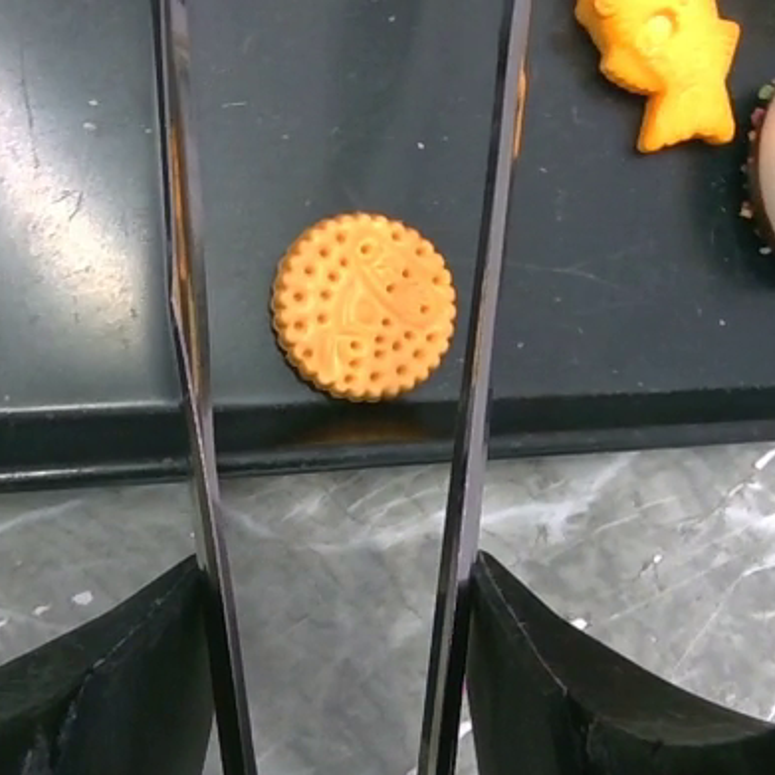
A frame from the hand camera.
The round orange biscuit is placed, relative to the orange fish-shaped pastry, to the left in this shot.
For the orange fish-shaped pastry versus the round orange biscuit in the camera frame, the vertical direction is up.
